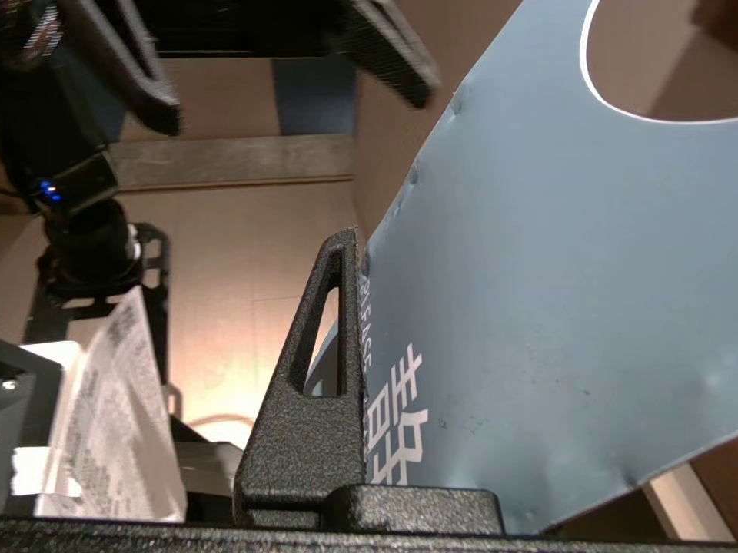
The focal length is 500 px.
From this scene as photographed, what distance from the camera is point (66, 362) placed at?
256 mm

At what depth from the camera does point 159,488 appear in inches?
15.44

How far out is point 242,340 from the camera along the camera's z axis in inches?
44.20

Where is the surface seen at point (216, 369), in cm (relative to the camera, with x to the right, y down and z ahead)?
(-34.2, 20.8, 107.3)

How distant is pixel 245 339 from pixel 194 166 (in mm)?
672

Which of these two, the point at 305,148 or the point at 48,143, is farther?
the point at 305,148

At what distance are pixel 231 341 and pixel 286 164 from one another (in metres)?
0.643

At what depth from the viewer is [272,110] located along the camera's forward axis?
1.718 metres

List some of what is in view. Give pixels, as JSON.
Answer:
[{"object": "sign", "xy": [566, 307]}]

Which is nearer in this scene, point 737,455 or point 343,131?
point 737,455

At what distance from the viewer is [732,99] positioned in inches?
12.97

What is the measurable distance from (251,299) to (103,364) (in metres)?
0.914

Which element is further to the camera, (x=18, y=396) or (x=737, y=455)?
(x=737, y=455)

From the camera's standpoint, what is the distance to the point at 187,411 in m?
1.011

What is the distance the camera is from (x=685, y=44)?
1.164 ft

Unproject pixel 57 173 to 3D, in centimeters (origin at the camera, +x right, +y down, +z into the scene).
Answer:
(-29.3, -9.6, 43.9)

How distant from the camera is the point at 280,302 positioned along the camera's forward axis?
119.5 centimetres

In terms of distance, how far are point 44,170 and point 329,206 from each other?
40.36 inches
